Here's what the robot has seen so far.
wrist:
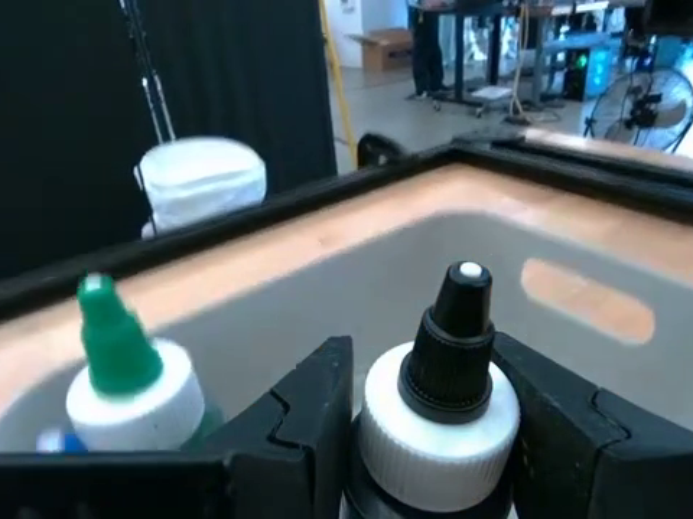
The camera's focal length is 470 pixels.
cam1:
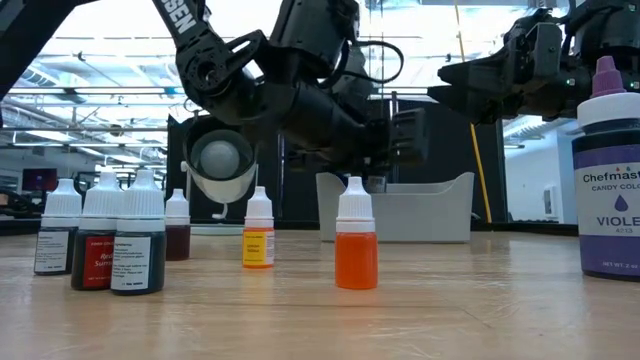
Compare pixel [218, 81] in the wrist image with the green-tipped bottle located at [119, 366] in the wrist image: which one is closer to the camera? The green-tipped bottle located at [119, 366] in the wrist image.
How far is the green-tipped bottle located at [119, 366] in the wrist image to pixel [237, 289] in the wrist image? About 22.2 centimetres.
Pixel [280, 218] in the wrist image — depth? About 40.4 centimetres.
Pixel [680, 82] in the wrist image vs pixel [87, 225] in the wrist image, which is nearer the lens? Pixel [87, 225] in the wrist image.
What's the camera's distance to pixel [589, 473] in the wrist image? About 6.0 centimetres.
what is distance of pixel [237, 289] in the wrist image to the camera About 31.1 centimetres.
